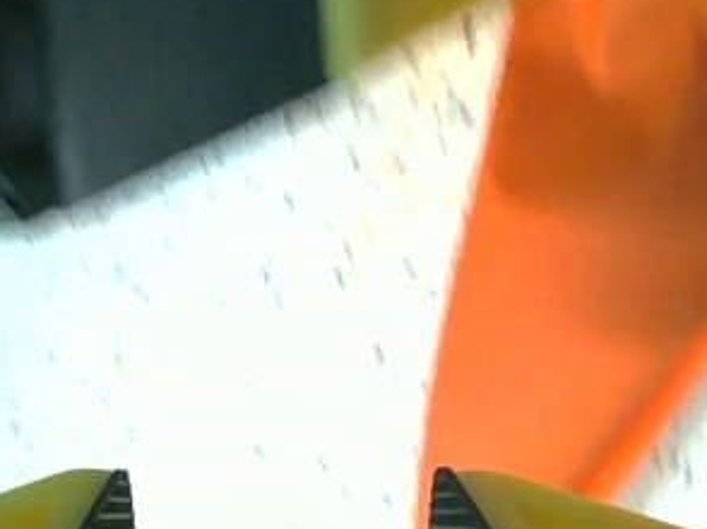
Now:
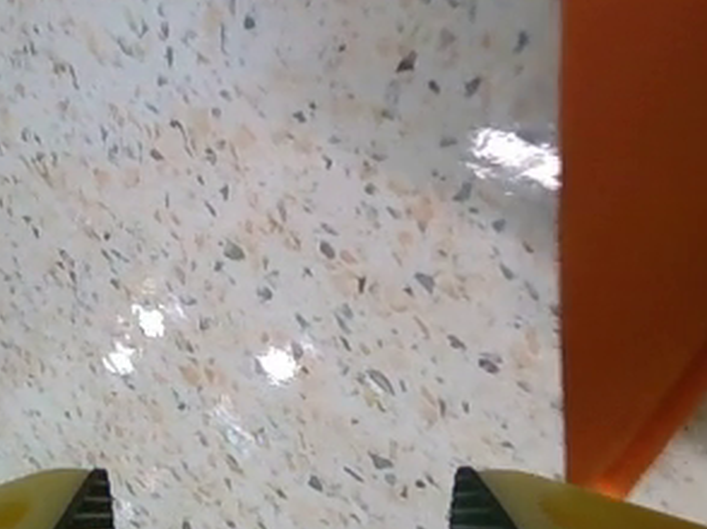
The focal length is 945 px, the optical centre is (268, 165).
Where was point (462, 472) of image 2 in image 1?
on the gripper
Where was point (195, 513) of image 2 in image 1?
out of view
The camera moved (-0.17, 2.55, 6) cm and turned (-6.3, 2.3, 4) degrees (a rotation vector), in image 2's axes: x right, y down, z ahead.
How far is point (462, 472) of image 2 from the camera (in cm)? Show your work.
Same point in image 1: it moves with the camera, so can't triangulate
Estimated depth ≈ 8.8 cm
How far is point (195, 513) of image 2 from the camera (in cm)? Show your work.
Same point in image 1: out of view, so can't triangulate
Estimated depth ≈ 18.2 cm
